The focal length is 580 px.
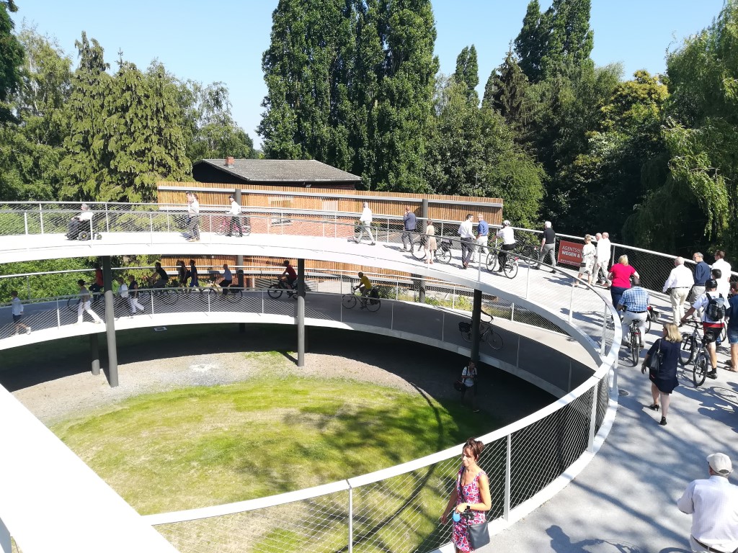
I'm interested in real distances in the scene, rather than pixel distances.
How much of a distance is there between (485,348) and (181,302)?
11194 millimetres

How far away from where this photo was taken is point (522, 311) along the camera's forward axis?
20797 mm

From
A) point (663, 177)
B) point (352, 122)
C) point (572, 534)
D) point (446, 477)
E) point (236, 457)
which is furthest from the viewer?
point (352, 122)

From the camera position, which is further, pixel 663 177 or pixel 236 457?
pixel 663 177

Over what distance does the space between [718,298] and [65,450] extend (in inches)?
457

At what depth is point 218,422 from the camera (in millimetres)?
17719

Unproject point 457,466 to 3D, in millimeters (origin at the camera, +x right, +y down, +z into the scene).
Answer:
(1971, 4239, 13023)

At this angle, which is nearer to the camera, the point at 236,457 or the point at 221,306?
the point at 236,457

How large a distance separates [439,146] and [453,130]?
127 centimetres

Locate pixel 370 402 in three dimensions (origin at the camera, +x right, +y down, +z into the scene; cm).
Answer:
(6, 412, 1912)

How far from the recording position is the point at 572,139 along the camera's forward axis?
139ft

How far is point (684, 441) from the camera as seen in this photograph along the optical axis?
8.39 metres

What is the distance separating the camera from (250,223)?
21.1m

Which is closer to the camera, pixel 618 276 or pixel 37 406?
pixel 618 276

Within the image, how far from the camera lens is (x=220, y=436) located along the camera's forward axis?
1684 cm

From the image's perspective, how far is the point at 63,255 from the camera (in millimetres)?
17797

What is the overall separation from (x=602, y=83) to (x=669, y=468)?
135ft

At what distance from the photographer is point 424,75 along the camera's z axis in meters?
42.1

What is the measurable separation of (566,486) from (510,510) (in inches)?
37.3

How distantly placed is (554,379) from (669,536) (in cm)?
1070

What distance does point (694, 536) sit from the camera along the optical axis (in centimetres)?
517

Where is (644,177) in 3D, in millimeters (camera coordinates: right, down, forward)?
(12670, -4554, 26812)

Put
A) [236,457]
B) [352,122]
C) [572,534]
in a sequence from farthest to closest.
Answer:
[352,122] > [236,457] > [572,534]
